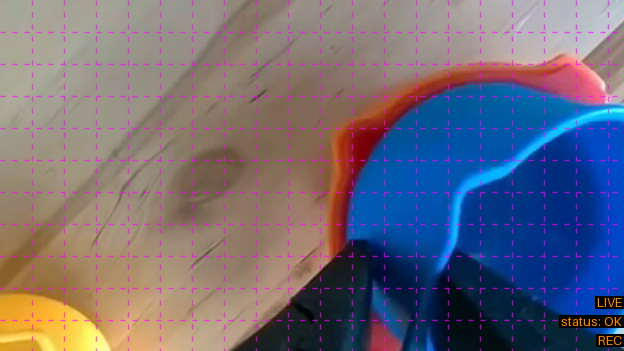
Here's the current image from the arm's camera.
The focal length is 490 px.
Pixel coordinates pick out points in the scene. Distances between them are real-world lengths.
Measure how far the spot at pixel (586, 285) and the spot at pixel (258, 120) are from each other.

Around 118 mm.

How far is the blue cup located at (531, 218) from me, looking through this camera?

Around 143 mm.

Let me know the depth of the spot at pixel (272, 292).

Around 192 mm.

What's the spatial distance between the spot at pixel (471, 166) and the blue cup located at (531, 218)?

Around 60 mm.

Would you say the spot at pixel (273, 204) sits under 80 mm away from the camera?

No.

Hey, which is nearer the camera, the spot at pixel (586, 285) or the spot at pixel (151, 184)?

The spot at pixel (586, 285).

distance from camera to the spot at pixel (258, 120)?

Around 179 mm.

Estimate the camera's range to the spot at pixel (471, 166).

Around 95 mm.

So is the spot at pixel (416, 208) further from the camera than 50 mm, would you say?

Yes.

